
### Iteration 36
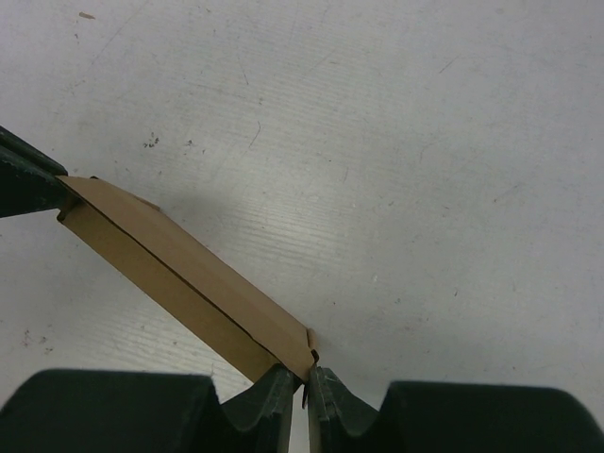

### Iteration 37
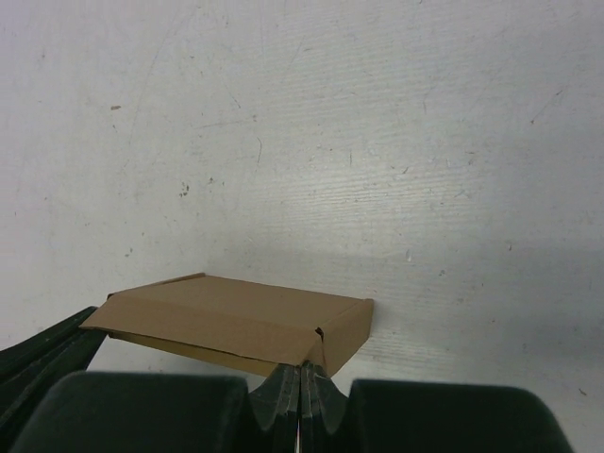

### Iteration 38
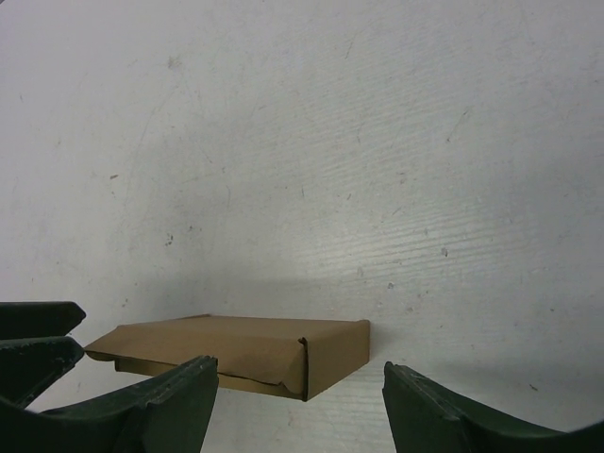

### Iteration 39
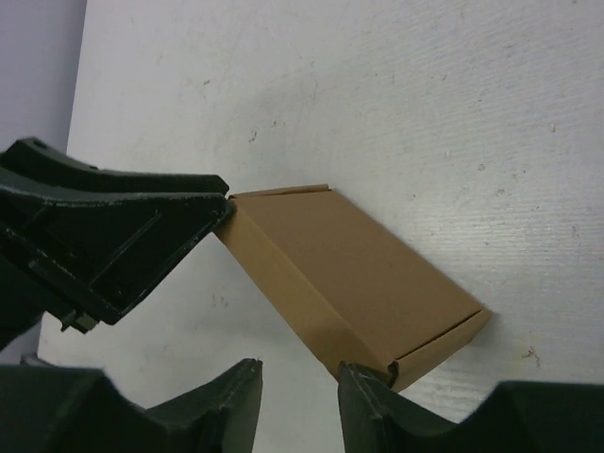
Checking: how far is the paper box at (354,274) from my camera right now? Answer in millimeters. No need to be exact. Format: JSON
{"estimate_mm": 178}
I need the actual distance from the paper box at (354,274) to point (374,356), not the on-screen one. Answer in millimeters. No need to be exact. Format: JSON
{"estimate_mm": 49}
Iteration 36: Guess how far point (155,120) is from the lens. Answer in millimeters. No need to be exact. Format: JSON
{"estimate_mm": 253}
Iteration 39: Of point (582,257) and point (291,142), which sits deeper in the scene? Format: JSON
{"estimate": "point (291,142)"}
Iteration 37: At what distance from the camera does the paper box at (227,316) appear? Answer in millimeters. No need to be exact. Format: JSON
{"estimate_mm": 179}
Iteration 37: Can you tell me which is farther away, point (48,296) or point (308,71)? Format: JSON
{"estimate": "point (48,296)"}
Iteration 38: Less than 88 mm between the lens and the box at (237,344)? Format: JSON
{"estimate": false}
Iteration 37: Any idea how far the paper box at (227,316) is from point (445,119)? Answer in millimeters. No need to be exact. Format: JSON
{"estimate_mm": 159}
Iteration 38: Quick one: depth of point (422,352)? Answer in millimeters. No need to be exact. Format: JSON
{"estimate_mm": 209}
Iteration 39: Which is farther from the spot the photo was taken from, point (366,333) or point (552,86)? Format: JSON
{"estimate": "point (552,86)"}
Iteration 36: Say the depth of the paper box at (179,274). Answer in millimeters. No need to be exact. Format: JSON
{"estimate_mm": 163}
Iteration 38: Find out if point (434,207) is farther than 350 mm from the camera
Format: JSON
{"estimate": false}
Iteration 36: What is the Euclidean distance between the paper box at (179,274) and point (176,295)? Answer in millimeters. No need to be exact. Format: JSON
{"estimate_mm": 11}
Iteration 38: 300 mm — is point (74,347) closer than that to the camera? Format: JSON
{"estimate": true}
